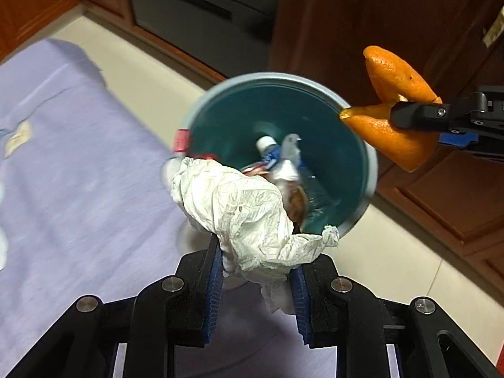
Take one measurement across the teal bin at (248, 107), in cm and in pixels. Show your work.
Real size ≈ 23.1 cm
Edges: (210, 89), (371, 195)
Size in the image = √((371 - 210)² + (195 - 89)²) = 193 px
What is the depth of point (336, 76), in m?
0.533
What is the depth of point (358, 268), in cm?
67.3
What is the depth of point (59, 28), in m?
1.027
